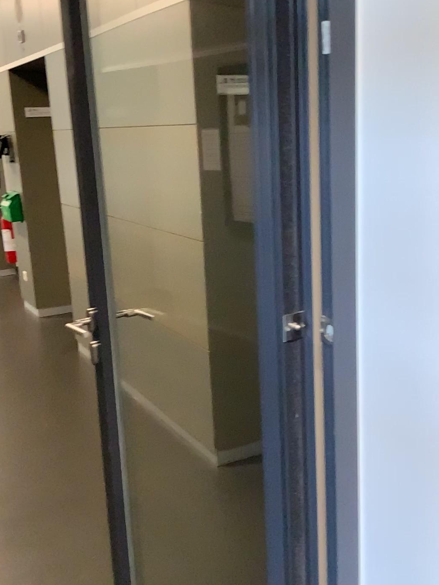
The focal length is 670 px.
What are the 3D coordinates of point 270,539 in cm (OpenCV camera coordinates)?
(11, 50, 138)

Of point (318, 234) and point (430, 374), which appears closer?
point (430, 374)

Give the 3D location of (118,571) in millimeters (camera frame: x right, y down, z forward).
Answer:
(-338, 940, 2321)

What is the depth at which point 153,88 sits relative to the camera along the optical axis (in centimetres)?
317

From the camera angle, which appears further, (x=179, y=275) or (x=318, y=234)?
(x=179, y=275)

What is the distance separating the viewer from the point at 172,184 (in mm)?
3233

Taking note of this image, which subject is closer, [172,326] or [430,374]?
[430,374]

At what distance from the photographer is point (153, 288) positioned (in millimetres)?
3611

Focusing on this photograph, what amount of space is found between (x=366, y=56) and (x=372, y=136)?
0.13 metres

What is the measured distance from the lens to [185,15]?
291cm

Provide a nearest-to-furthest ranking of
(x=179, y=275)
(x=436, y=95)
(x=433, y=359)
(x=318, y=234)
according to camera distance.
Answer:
(x=436, y=95), (x=433, y=359), (x=318, y=234), (x=179, y=275)

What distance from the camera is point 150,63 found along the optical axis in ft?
10.2

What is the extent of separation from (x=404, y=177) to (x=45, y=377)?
12.4ft

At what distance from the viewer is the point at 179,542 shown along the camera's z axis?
2.66m

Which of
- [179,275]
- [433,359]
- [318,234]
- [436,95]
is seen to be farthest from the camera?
[179,275]

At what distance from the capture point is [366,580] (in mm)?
1303

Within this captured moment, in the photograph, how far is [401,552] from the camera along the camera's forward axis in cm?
121

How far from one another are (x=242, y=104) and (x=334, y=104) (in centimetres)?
171

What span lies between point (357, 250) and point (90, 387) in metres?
3.39

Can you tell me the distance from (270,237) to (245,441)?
2188mm

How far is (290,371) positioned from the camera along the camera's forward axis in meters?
1.27

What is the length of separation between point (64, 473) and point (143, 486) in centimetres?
43

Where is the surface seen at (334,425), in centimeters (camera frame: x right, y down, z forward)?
(21, 24, 124)
